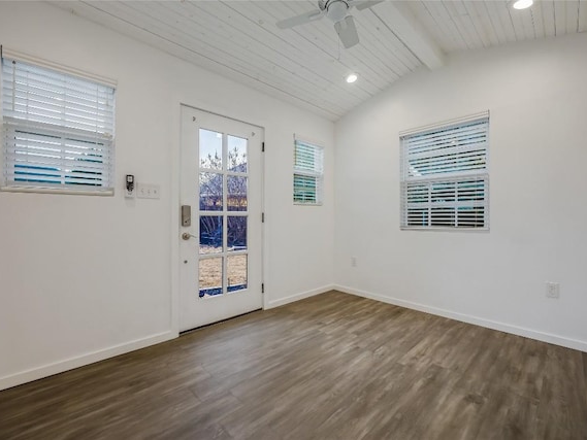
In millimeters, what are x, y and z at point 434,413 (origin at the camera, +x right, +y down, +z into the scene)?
(847, 1161, 1718)

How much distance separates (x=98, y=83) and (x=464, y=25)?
10.9ft

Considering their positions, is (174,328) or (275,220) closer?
(174,328)

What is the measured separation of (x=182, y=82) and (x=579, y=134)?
3.67 metres

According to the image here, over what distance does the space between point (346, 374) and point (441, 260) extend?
1920mm

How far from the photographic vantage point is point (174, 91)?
279 centimetres

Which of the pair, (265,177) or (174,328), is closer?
(174,328)

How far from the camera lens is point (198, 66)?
296 cm

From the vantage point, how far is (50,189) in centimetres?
216

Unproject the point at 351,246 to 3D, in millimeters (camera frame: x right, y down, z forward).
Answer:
(860, 397, 4281)

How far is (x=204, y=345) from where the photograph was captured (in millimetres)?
2619

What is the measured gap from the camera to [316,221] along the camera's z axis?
424cm

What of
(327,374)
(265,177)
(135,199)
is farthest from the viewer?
(265,177)

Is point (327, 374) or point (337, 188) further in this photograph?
point (337, 188)

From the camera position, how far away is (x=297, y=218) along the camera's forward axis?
397 cm

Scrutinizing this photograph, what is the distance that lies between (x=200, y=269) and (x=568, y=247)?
3479 millimetres

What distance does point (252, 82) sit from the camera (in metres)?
3.34

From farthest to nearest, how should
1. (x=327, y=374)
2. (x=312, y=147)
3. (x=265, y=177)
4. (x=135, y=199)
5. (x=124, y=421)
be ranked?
(x=312, y=147)
(x=265, y=177)
(x=135, y=199)
(x=327, y=374)
(x=124, y=421)

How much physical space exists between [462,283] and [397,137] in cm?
194

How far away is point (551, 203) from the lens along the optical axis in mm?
2635

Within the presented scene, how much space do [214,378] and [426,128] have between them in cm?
341

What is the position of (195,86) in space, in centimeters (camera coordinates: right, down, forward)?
(-98, -135, 294)

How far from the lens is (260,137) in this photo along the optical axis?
139 inches
